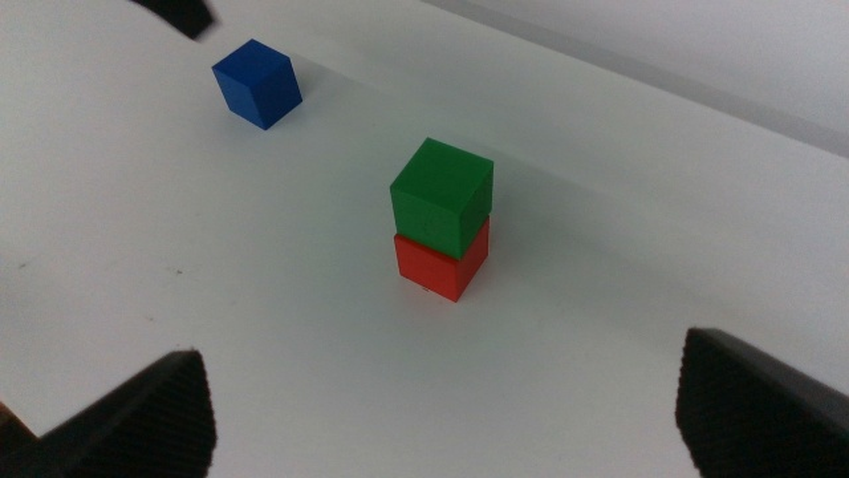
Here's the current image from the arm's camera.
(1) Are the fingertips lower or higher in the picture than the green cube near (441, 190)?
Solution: The fingertips are lower in the picture.
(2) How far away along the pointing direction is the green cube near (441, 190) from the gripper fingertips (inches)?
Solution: Estimated 10.3 in.
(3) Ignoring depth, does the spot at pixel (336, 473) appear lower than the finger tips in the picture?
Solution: Yes.
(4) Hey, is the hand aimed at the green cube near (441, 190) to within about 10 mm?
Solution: no
